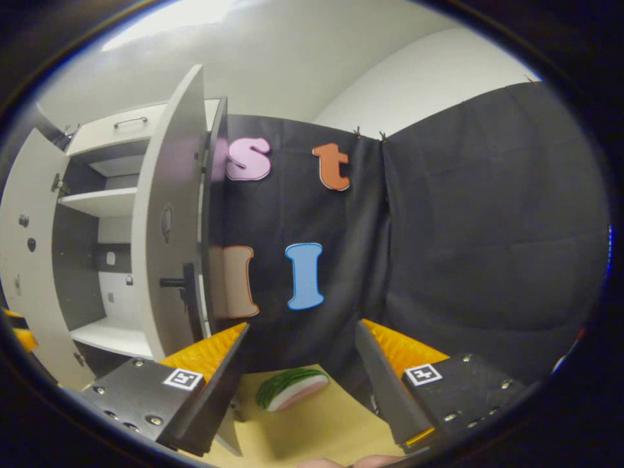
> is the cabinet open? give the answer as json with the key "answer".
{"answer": "yes"}
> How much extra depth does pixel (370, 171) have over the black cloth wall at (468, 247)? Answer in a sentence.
With the black cloth wall at (468, 247) set to zero depth, pixel (370, 171) sits at 0.378 metres.
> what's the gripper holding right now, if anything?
it isn't holding anything, the jaws are open and empty.
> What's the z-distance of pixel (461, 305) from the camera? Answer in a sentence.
The distance from the camera to pixel (461, 305) is 0.624 metres.
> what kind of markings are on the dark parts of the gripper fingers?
each one has a small square black-and-white tag on it.
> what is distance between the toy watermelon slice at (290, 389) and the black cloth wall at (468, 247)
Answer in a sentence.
The distance separating the toy watermelon slice at (290, 389) and the black cloth wall at (468, 247) is roughly 0.853 metres.
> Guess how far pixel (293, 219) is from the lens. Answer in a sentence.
The picture puts pixel (293, 219) at a depth of 0.828 metres.
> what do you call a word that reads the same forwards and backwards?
it's called a palindrome.
